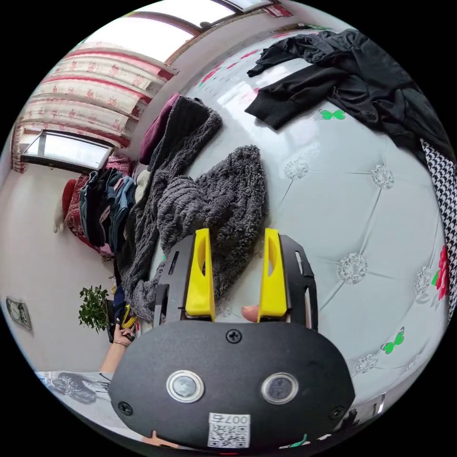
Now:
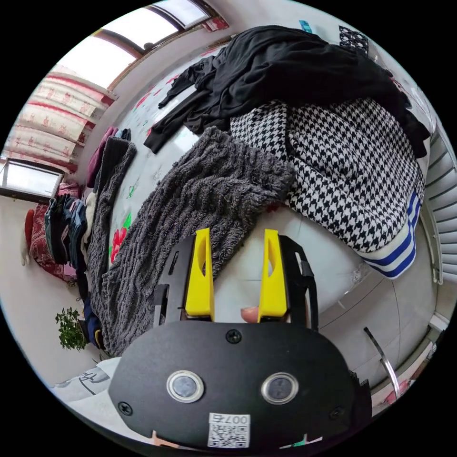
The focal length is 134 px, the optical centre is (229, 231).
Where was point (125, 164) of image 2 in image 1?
[201, 140]
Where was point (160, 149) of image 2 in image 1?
[286, 123]
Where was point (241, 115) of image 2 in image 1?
out of view
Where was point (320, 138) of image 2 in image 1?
out of view
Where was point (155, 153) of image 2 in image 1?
[276, 127]
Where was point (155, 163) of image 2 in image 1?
[281, 145]
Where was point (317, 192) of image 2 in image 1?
out of view
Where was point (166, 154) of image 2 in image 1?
[308, 136]
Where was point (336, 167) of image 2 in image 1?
out of view
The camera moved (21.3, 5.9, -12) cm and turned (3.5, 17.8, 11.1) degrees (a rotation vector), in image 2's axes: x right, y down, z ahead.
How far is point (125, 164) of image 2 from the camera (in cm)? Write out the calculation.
Same point in image 1: (201, 140)
Lens distortion: too large to triangulate
Depth by eye ≈ 40.2 cm
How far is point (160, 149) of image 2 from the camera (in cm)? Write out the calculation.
Same point in image 1: (286, 123)
Lens distortion: too large to triangulate
Depth by eye ≈ 33.1 cm
